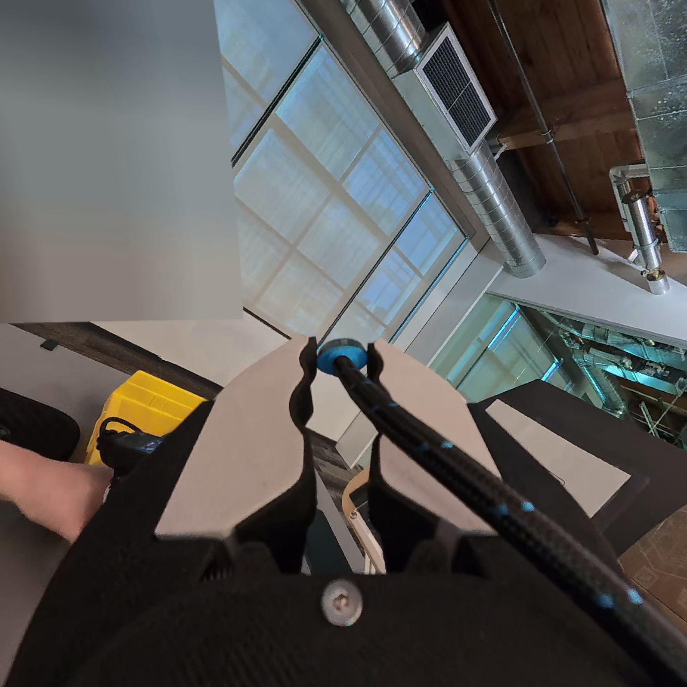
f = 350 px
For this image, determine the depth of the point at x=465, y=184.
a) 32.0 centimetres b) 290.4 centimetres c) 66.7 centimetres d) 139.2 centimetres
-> b) 290.4 centimetres
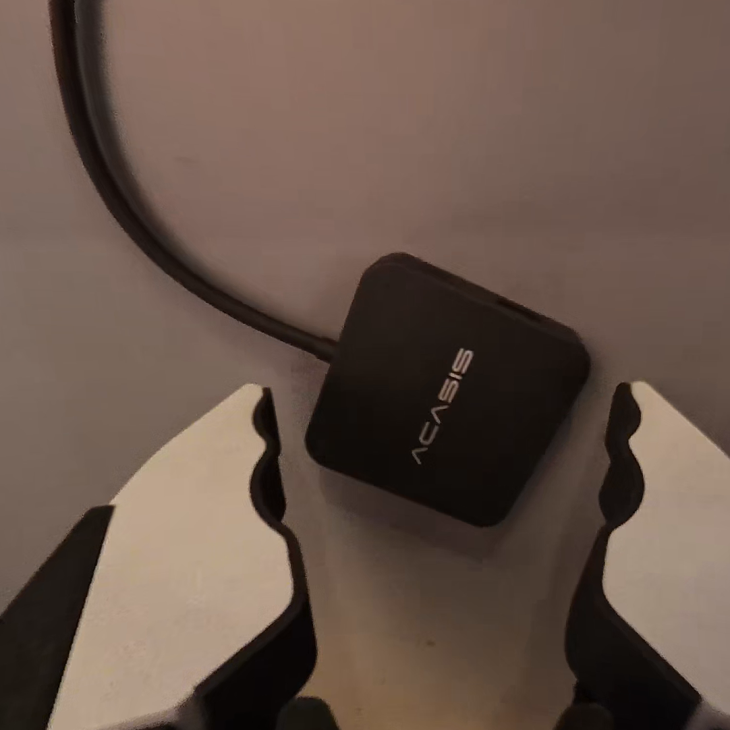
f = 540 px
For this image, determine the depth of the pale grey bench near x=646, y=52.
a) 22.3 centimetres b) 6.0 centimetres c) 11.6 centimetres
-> c) 11.6 centimetres
